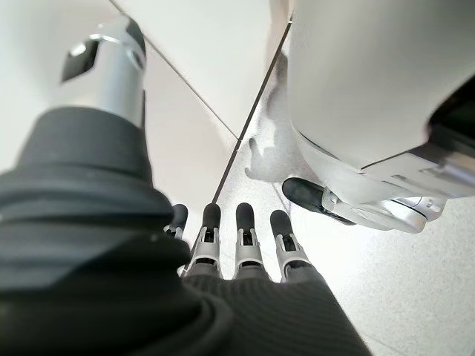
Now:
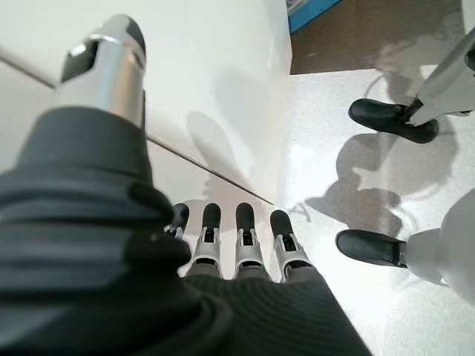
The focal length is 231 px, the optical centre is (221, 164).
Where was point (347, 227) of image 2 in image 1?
[297, 175]
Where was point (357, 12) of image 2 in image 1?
out of view
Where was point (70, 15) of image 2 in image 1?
out of view
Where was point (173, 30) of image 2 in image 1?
out of view
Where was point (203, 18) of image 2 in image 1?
out of view
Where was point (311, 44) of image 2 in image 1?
out of view
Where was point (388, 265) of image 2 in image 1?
[317, 210]
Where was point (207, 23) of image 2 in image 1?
out of view
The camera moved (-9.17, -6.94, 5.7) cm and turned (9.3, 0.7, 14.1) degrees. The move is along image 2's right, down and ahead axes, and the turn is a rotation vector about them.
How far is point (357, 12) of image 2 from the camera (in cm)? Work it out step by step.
Match in image 1: out of view, so can't triangulate
Depth ≈ 68.1 cm
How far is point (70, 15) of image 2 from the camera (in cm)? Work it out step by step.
Match in image 1: out of view, so can't triangulate
Depth ≈ 9.4 cm
